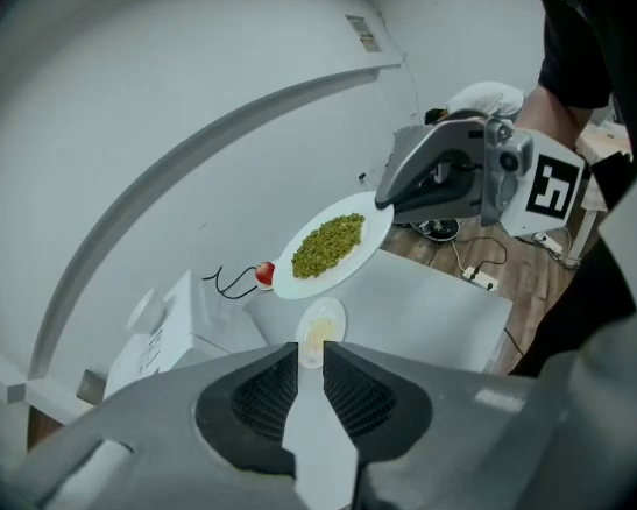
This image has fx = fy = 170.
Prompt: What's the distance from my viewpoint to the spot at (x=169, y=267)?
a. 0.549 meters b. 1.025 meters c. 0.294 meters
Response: b

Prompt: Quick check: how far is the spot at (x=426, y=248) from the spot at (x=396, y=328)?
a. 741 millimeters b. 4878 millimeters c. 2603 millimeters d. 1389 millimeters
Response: d

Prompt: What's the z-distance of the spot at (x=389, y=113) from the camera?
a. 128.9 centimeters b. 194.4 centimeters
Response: b

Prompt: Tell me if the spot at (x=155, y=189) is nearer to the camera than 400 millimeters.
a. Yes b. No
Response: b

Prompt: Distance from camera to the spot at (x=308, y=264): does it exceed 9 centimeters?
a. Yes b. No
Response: a

